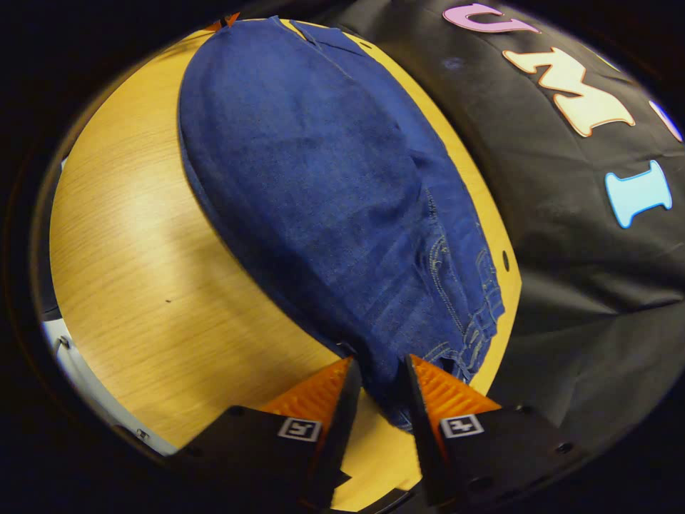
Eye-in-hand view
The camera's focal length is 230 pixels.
Input: Which is the closer of the two, the jeans at pixel (319, 178) or the stitched waist at pixel (469, 321)?
Output: the jeans
Input: For the log: distance between the stitched waist at pixel (469, 321) and the jeans at pixel (319, 178)? Give it in mm. Spell it out.
Output: two hundred forty-three millimetres
Input: is the camera less than 200 millimetres away from point (245, 215)
Output: yep
Input: What's the z-distance of point (317, 273) from the camera? Give it in mm. Spell it out.
Output: one hundred thirty-nine millimetres
Input: What's the z-distance of point (530, 363) from the camera? Give it in mm. Spell it out.
Output: five hundred thirty-two millimetres
Input: what depth is point (459, 295) at
Give it in mm. Spell it out.
Output: two hundred thirty-seven millimetres
